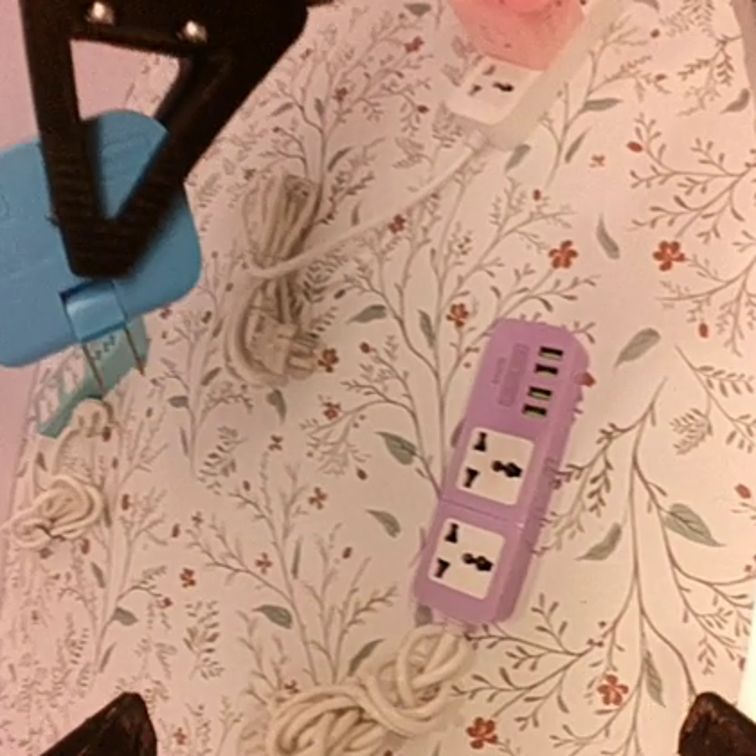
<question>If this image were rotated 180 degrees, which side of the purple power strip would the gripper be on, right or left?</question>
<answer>Right.</answer>
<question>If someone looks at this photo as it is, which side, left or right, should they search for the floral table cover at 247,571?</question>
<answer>Left.</answer>
